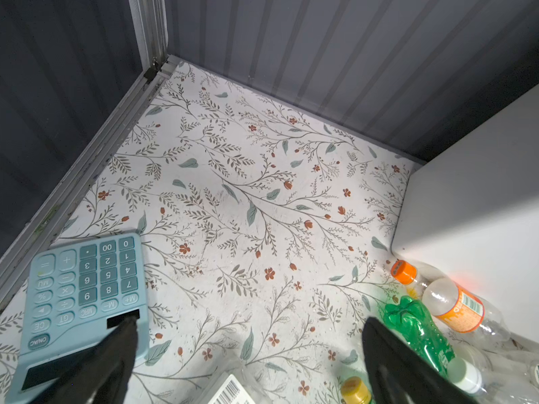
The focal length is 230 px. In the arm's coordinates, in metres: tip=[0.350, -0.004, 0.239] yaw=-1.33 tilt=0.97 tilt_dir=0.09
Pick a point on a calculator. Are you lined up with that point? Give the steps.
Calculator: pixel (79, 286)
Spot straight below the gripper: (210, 332)
Gap right in the image: about -0.154 m
Gap up in the image: about 0.045 m
Image right, in the arm's axes = (cos(yaw), sin(yaw)) = (cos(-1.33), sin(-1.33)) = (0.238, -0.971)
Image up, in the arm's axes = (-sin(yaw), cos(yaw)) = (0.971, 0.238)
Move = gap right * image right + gap up * image up = -0.154 * (0.238, -0.971) + 0.045 * (0.971, 0.238) = (0.007, 0.160) m
Target = tip + move = (0.350, -0.004) + (0.007, 0.160) = (0.357, 0.156) m
Distance to move = sqrt(0.007^2 + 0.160^2) = 0.160 m
Lined up (within 0.02 m)? 0.160 >= 0.02, so no
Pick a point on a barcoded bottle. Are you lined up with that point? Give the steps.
Barcoded bottle: pixel (233, 390)
Spot straight below the gripper: (210, 332)
Gap right in the image: about 0.024 m
Gap up in the image: about -0.050 m
Image right, in the arm's axes = (cos(yaw), sin(yaw)) = (cos(-1.33), sin(-1.33)) = (0.238, -0.971)
Image up, in the arm's axes = (-sin(yaw), cos(yaw)) = (0.971, 0.238)
Move = gap right * image right + gap up * image up = 0.024 * (0.238, -0.971) + (-0.050) * (0.971, 0.238) = (-0.043, -0.035) m
Target = tip + move = (0.350, -0.004) + (-0.043, -0.035) = (0.307, -0.039) m
Distance to move = sqrt((-0.043)^2 + (-0.035)^2) = 0.055 m
Lined up (within 0.02 m)? 0.055 >= 0.02, so no
